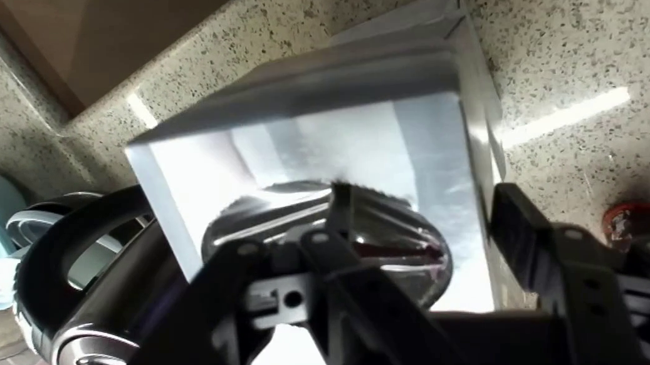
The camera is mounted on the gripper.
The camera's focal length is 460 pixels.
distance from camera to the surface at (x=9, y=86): 53.9 centimetres
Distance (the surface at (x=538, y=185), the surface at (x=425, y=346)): 36.7 centimetres
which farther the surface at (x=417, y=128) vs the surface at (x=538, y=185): the surface at (x=538, y=185)
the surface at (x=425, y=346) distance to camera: 7.7 centimetres
